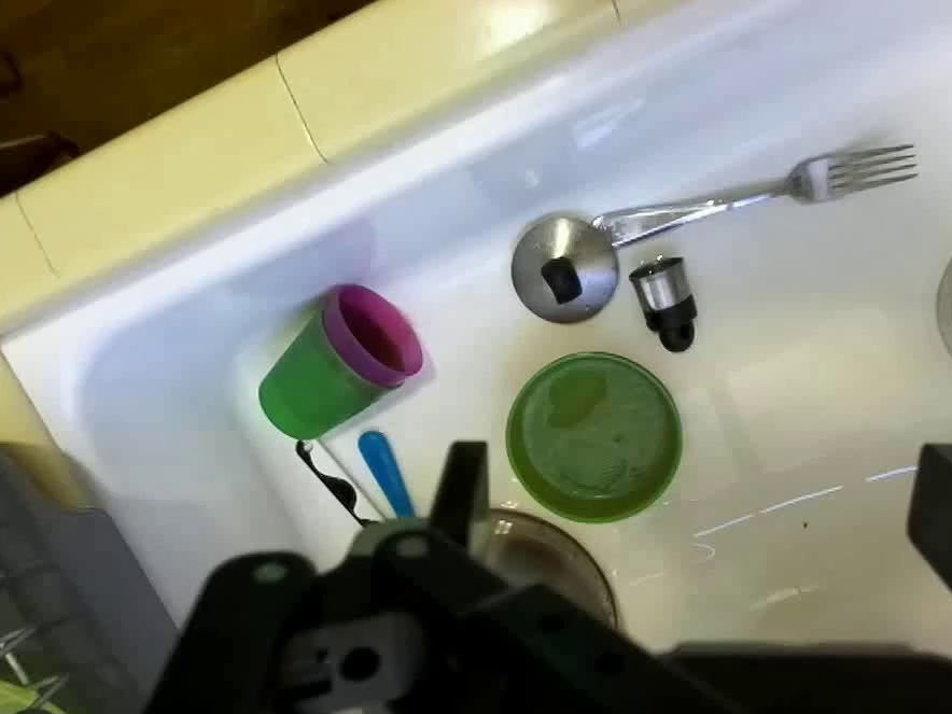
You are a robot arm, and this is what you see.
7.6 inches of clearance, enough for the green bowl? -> yes
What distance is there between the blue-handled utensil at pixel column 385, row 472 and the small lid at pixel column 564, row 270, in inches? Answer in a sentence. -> The blue-handled utensil and the small lid sit about 8.2 inches from each other.
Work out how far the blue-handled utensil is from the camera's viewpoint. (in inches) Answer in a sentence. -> The distance between the lens and the blue-handled utensil is 23.7 inches.
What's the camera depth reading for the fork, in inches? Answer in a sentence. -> The distance between the camera and the fork comes out to 20.7 inches.
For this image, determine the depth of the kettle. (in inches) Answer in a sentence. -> The camera is separated from the kettle by 21.9 inches.
